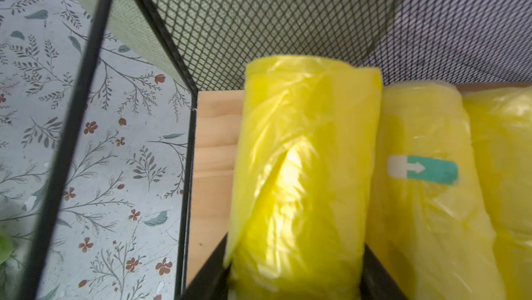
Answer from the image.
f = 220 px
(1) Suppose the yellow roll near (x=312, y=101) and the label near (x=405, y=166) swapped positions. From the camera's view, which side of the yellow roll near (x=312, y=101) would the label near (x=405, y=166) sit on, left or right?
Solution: left
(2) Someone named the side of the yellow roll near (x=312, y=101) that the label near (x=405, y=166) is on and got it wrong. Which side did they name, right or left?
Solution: left
